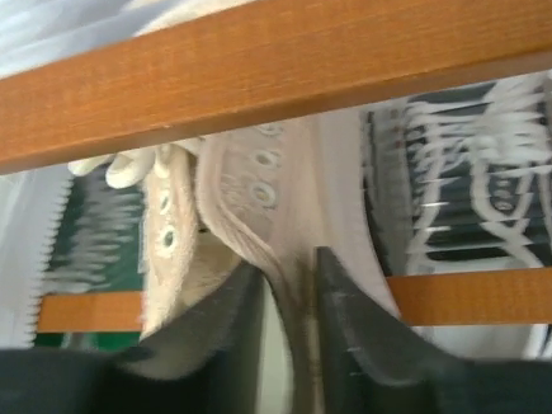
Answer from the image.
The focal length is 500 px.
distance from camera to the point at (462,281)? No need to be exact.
As far as I can tell, the point at (462,281) is 7 inches from the camera.
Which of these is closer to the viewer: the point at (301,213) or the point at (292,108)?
Of the point at (301,213) and the point at (292,108), the camera is closer to the point at (292,108).
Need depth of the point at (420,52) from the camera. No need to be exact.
The point at (420,52) lies at roughly 3 inches from the camera.
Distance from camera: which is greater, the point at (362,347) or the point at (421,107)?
Of the point at (362,347) and the point at (421,107), the one with the larger depth is the point at (421,107).
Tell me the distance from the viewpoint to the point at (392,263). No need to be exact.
The range from the camera to the point at (392,263) is 10 inches.
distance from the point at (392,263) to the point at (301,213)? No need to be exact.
The vector from the point at (392,263) to the point at (301,213) has a length of 5 inches.
